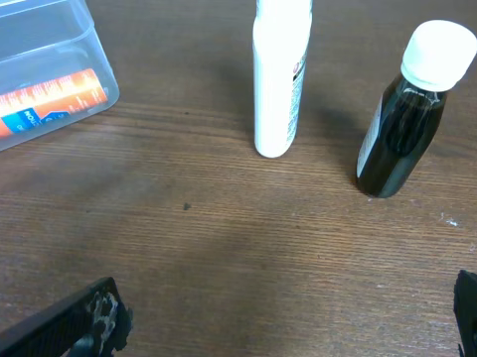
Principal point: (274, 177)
Give the vector from the gripper fingertips to the white bottle in cm, in the camera frame with x right, y down, z forward.
(-0.1, -9.2, 9.1)
